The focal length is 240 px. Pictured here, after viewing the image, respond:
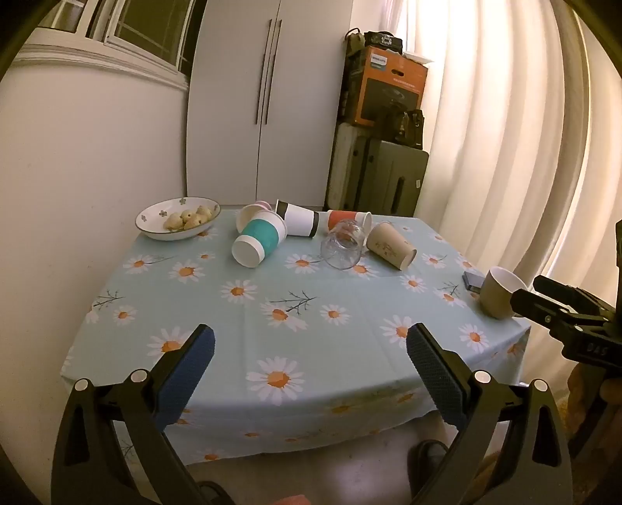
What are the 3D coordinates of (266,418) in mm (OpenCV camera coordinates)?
(-51, 176, 221)

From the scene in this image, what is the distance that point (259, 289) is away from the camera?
35.6 centimetres

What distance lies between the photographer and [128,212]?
2.473 feet

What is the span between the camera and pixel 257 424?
226 mm

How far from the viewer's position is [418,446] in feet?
1.526

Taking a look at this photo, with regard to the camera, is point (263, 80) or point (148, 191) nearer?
point (148, 191)

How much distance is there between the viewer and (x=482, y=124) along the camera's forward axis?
0.788m

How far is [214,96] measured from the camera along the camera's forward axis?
3.896ft

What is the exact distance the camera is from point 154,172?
0.976 meters

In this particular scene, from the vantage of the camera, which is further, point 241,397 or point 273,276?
point 273,276

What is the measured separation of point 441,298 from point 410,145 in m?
1.067

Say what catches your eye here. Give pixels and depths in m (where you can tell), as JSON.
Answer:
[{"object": "small dark box", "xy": [474, 280], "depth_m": 0.433}, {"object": "clear glass", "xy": [344, 244]}, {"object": "teal-banded cup", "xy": [256, 240], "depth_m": 0.376}, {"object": "daisy tablecloth", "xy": [311, 318], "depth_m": 0.321}, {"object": "orange-banded cup", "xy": [338, 216], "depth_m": 0.504}, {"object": "tan paper cup", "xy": [390, 245], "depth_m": 0.441}]

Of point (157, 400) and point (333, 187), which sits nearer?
point (157, 400)

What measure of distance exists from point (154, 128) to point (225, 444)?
1.269 meters

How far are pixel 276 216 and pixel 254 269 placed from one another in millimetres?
103

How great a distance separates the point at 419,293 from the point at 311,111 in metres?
1.454

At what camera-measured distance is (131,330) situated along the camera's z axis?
24.1cm

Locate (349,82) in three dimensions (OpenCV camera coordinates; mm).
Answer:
(248, -1163, 1250)
